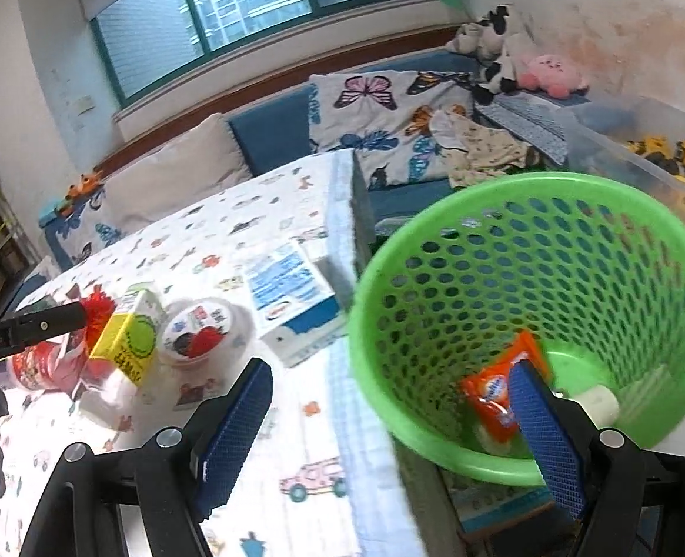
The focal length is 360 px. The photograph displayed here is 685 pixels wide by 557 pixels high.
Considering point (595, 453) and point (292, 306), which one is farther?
point (292, 306)

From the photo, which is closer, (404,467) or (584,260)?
(404,467)

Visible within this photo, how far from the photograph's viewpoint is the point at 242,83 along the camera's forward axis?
172.9cm

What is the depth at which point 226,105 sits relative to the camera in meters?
1.465

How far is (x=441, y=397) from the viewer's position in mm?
360

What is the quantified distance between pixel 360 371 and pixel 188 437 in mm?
164

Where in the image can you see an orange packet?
[496,389]

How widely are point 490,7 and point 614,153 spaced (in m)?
1.098

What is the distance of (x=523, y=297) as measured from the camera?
0.375 meters

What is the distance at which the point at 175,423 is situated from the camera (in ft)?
0.893

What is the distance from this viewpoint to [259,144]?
1298 millimetres

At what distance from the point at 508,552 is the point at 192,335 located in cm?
44.7

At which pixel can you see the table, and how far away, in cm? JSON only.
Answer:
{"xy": [293, 476], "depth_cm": 20.9}

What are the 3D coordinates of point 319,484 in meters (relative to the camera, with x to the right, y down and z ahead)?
(-0.018, 0.127, 0.199)

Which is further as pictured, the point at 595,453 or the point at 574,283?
the point at 574,283

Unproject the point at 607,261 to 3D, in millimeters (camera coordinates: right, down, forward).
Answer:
(247, -15, 275)

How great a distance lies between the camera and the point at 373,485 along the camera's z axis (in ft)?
0.607

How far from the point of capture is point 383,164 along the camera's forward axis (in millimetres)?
1117

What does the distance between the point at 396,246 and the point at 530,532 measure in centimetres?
39.0
